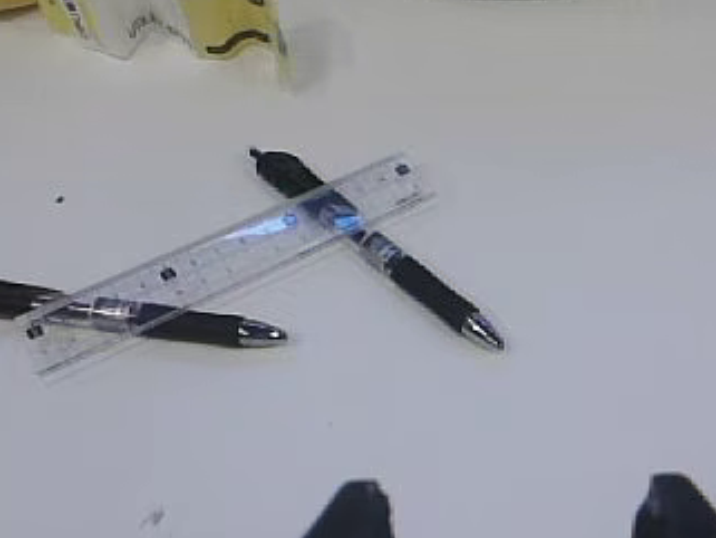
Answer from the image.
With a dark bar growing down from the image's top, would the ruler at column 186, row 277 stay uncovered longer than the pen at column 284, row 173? yes
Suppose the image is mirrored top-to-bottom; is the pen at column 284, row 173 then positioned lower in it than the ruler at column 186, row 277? yes
